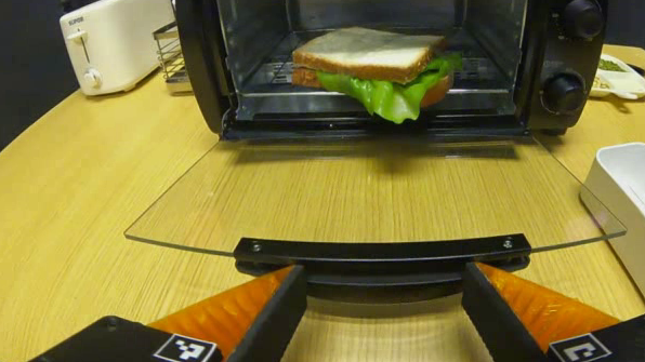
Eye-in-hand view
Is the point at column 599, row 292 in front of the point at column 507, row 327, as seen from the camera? No.
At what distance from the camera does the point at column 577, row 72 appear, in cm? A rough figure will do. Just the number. 20
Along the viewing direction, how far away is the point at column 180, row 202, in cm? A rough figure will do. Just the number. 27
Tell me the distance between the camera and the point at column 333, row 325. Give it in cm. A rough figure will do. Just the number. 18
